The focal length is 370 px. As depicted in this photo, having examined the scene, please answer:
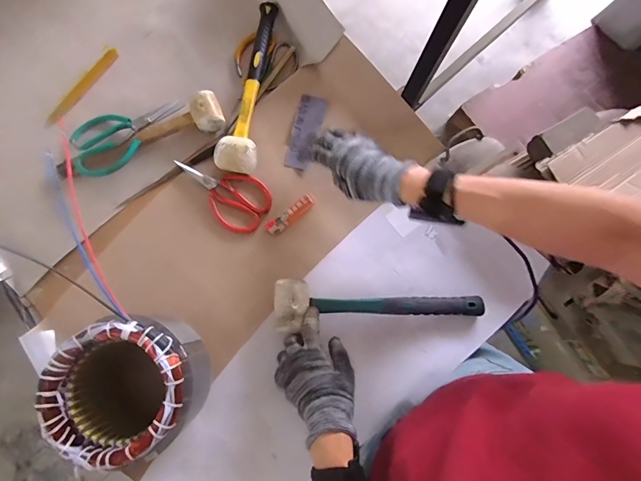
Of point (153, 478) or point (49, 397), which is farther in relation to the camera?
point (153, 478)

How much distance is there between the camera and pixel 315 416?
0.43m

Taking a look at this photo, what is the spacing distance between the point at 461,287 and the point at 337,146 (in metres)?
0.28

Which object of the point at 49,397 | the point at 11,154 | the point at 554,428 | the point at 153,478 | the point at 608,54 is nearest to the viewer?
the point at 554,428

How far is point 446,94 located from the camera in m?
1.53

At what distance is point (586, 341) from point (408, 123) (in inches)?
29.94

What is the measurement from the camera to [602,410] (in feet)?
0.88

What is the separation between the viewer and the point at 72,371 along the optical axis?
378 millimetres

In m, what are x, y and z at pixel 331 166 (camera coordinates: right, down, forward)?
(0.012, -0.098, 0.498)

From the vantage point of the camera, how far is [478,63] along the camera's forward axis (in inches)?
59.36

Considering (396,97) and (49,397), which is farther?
(396,97)

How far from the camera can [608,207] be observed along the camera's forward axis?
0.35m

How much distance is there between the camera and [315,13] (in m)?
0.59

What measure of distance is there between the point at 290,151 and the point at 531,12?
1490mm

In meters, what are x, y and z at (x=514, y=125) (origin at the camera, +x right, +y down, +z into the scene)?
(0.679, -0.409, 1.404)

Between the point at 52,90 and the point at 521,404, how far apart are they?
2.462ft

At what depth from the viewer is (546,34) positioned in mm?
1462

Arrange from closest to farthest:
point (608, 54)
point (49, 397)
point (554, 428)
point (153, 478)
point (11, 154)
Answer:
point (554, 428) < point (49, 397) < point (153, 478) < point (11, 154) < point (608, 54)

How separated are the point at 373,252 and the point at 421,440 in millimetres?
276

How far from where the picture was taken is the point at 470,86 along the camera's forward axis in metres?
1.51

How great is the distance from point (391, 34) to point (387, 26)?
0.03 metres

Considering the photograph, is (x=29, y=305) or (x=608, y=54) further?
(x=608, y=54)

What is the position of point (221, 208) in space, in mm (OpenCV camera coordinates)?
(-152, -49, 550)
